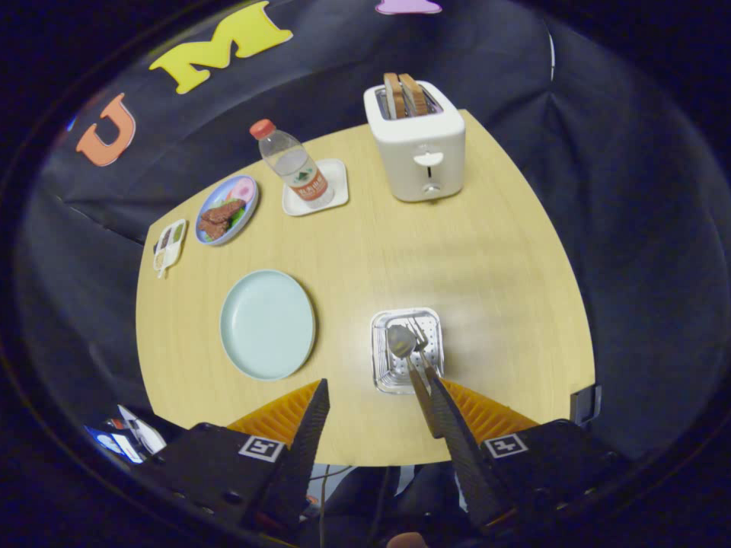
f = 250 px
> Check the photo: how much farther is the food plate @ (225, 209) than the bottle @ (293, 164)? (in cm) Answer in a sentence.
The additional distance from the camera to the food plate @ (225, 209), beyond the bottle @ (293, 164), is 17.2 cm.
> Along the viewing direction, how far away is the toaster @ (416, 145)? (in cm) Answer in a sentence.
The z-distance from the camera to the toaster @ (416, 145) is 26.0 cm.
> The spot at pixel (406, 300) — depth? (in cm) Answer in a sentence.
The camera is separated from the spot at pixel (406, 300) by 34.8 cm.
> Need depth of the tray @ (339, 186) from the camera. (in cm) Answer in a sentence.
Along the camera's viewing axis, the tray @ (339, 186) is 45.0 cm out.
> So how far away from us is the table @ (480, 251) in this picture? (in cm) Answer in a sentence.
The z-distance from the camera to the table @ (480, 251) is 34.1 cm.
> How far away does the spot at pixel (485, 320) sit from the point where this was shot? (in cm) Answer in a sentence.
The camera is separated from the spot at pixel (485, 320) by 30.6 cm.
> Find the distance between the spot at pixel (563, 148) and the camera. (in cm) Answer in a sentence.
Looking through the camera, the spot at pixel (563, 148) is about 48.6 cm away.
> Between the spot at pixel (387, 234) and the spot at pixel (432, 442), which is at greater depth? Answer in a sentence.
For the spot at pixel (387, 234) versus the spot at pixel (432, 442), the deeper object is the spot at pixel (387, 234).
